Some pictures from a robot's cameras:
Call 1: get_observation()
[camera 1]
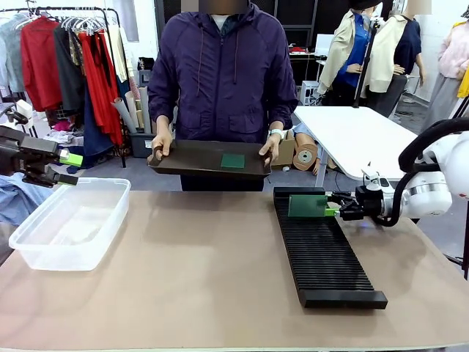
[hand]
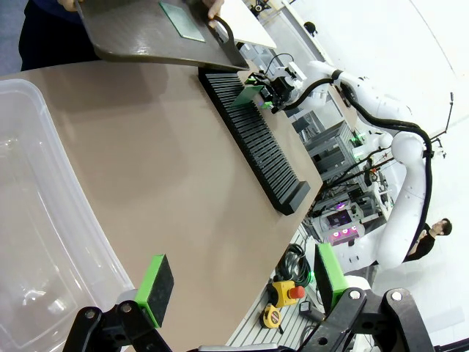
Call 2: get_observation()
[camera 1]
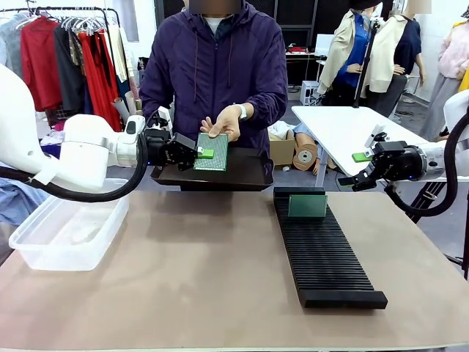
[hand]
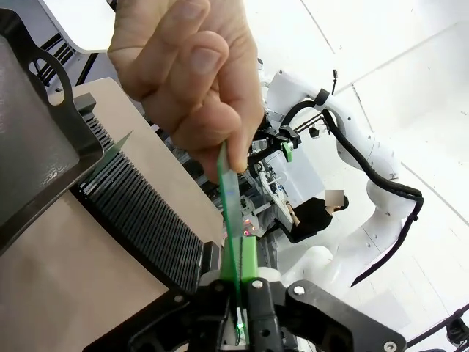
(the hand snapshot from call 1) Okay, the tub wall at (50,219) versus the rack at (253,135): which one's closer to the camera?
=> The tub wall.
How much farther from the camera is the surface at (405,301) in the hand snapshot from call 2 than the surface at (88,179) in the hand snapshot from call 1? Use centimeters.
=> 163.3 cm.
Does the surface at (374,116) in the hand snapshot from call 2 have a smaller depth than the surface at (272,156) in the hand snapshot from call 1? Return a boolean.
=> False
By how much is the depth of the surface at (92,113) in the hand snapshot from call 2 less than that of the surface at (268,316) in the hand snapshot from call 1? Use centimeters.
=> 18.4 cm.
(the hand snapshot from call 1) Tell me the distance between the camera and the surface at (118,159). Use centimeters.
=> 42.1 cm.
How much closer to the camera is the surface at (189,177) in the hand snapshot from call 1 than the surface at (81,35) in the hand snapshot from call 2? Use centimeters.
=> 10.4 cm.
